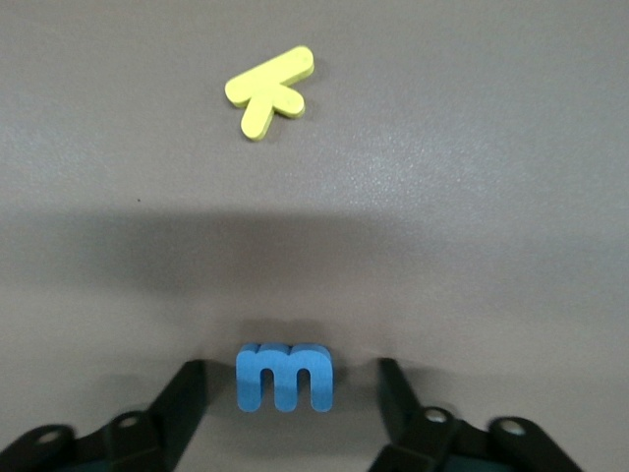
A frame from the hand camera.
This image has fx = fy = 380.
The estimated depth of the point at (x=518, y=172) from the camera is 142 mm.
Relative to the camera, the point at (x=506, y=319) sits at a depth of 145 mm.
The vector from the point at (x=221, y=252) to the point at (x=36, y=91) has a length of 91 mm.
Relative to the camera, the point at (x=105, y=23) sits at a depth of 140 mm.
